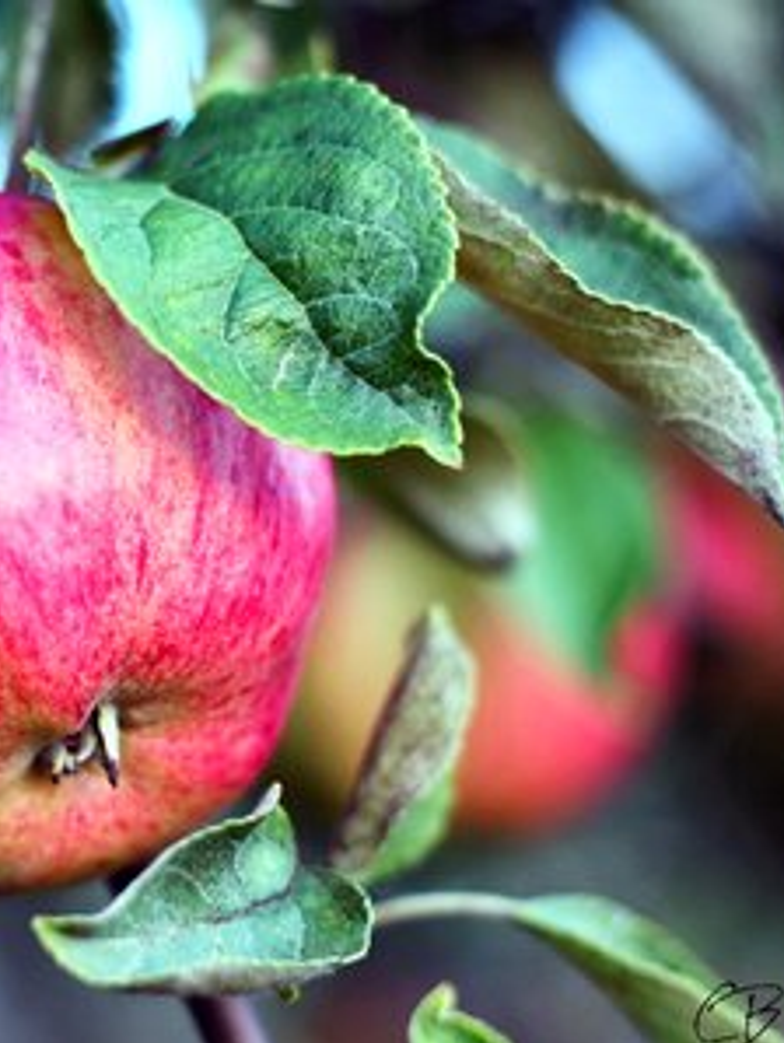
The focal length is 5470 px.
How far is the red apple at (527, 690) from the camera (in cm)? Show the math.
Opposite edges: (313, 635), (657, 733)
Real size ≈ 5.6 cm
Size in pixels = √((657 - 313)² + (733 - 635)²) = 358 px
Depth = focal length · real size / size in pixels = 5470 · 5.6 / 358 = 85.6 cm
